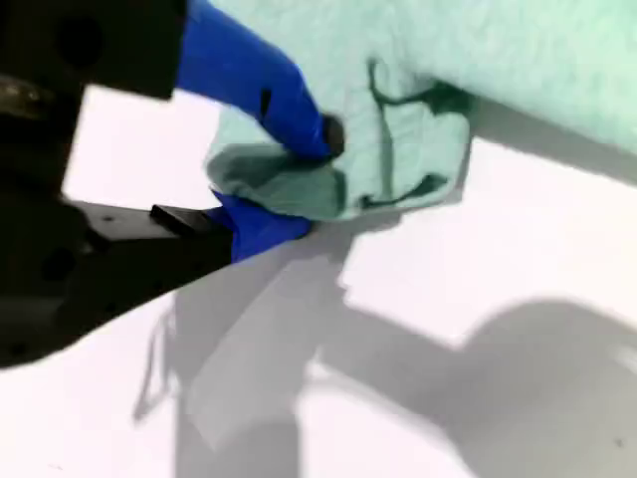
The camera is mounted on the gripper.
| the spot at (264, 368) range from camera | 10.7 cm |
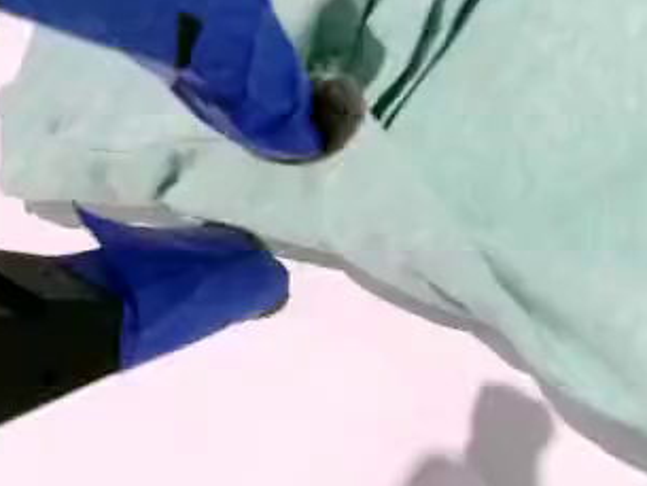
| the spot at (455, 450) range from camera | 15.8 cm |
